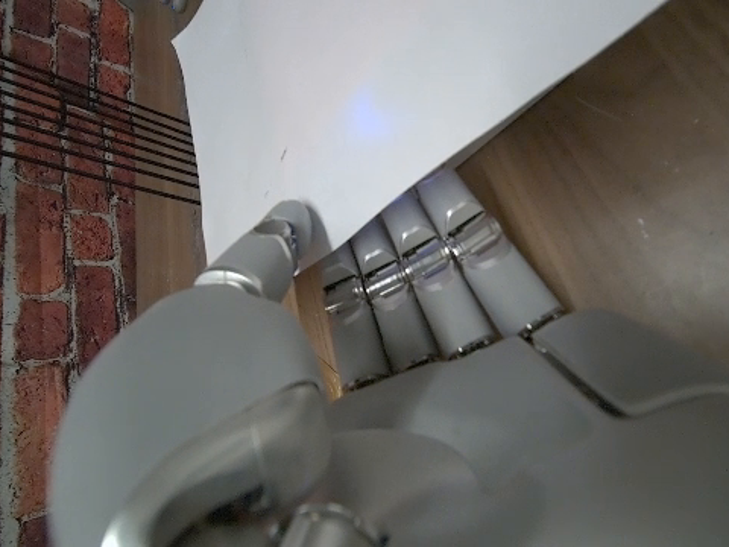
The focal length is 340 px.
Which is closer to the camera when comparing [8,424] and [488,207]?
[488,207]

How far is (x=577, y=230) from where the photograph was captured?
12.8 cm

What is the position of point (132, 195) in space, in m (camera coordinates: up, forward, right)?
(0.140, 0.678, -0.453)

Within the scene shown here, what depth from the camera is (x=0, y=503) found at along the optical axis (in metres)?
0.413

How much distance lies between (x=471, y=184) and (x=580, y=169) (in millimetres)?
45

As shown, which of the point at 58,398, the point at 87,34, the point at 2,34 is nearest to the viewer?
the point at 58,398

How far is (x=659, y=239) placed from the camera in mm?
111

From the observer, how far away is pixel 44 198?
570 mm

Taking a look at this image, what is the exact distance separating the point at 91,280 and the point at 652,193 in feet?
2.350

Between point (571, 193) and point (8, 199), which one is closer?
point (571, 193)

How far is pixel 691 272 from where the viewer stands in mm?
104

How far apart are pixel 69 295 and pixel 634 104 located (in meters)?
0.707

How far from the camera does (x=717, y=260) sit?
0.100m

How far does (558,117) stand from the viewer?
136mm

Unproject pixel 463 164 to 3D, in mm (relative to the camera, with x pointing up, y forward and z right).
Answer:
(48, 163, 48)

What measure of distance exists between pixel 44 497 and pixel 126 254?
35.0 cm

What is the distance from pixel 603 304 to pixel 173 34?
750 mm

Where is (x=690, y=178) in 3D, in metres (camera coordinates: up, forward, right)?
(0.028, 0.107, 0.105)

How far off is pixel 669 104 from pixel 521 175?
4.9 cm

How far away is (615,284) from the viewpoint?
0.118m

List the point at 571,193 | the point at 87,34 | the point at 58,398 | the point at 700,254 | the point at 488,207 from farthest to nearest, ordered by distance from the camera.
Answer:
the point at 87,34, the point at 58,398, the point at 488,207, the point at 571,193, the point at 700,254

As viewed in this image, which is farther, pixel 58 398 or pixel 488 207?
pixel 58 398

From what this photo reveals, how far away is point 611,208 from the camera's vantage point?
0.396ft
